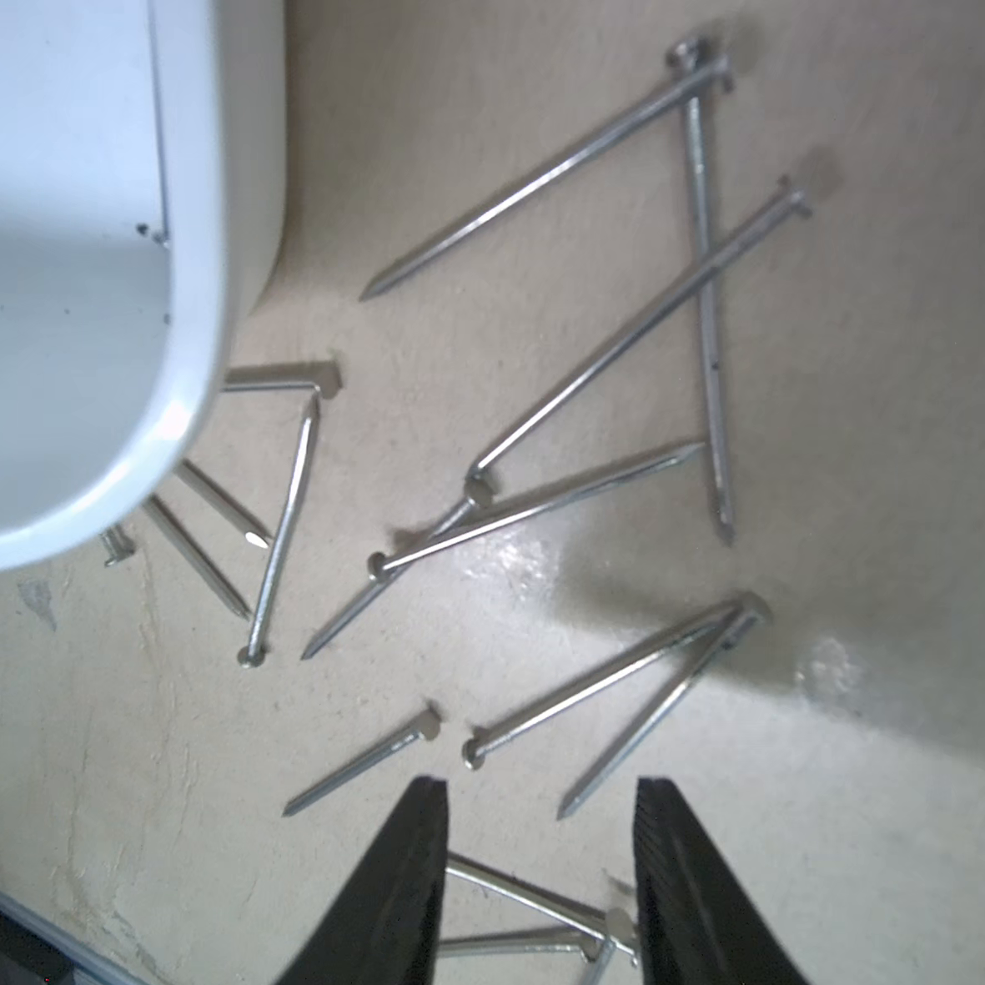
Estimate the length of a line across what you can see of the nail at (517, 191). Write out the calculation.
Real span ~ 7.2 cm
Opposite edges: (370, 280), (729, 65)
Span in pixels = sqrt((729 - 370)**2 + (280 - 65)**2) = 418 px
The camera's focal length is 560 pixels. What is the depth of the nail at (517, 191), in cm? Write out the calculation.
Distance from the camera = focal length * real span / span in pixels = 560 * 7.2 / 418 = 9.6 cm
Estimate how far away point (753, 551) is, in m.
0.106
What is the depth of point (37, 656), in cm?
19.5
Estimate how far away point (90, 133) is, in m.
0.116
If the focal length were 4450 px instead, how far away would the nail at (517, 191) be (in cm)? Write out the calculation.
Distance from the camera = focal length * real span / span in pixels = 4450 * 7.2 / 418 = 76.7 cm
